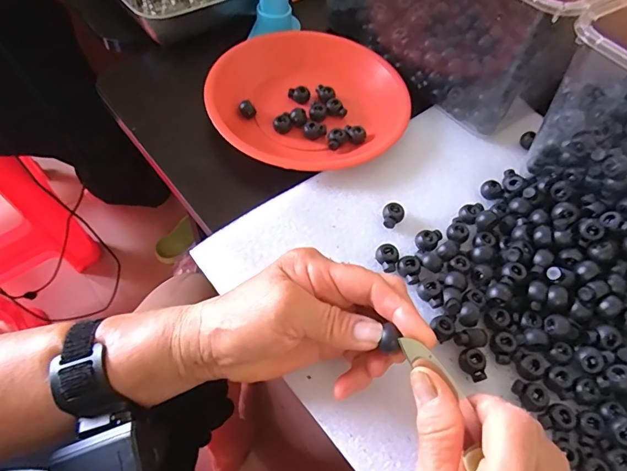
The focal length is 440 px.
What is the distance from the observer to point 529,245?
0.34 m

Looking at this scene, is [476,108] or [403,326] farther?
[476,108]

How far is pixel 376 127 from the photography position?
0.43 m

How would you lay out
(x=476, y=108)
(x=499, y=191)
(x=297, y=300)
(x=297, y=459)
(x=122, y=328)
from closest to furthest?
(x=297, y=300), (x=122, y=328), (x=499, y=191), (x=476, y=108), (x=297, y=459)

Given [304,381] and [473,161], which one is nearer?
[304,381]

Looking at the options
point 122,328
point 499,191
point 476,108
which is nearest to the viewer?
point 122,328

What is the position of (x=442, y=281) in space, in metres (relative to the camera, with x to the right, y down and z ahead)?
(0.098, 0.034, 0.330)

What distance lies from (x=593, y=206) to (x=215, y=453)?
0.79 meters

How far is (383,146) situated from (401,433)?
0.24 m

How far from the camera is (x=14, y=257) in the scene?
0.97 m

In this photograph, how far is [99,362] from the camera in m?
0.27

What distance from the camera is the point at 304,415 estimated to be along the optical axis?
964 millimetres

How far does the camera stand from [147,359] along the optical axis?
274 mm

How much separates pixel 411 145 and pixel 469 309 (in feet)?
0.57

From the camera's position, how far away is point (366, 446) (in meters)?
0.28

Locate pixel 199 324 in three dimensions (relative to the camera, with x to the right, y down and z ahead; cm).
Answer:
(-7.1, 5.5, 27.0)

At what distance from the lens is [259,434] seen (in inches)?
37.16

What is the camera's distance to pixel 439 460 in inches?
8.56

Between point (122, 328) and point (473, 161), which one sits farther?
point (473, 161)

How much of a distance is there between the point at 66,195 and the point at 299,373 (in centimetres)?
122.8

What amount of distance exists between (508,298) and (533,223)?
0.245 ft

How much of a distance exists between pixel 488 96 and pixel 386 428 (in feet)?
1.05

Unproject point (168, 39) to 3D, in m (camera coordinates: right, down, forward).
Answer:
(-0.159, -0.215, 0.478)
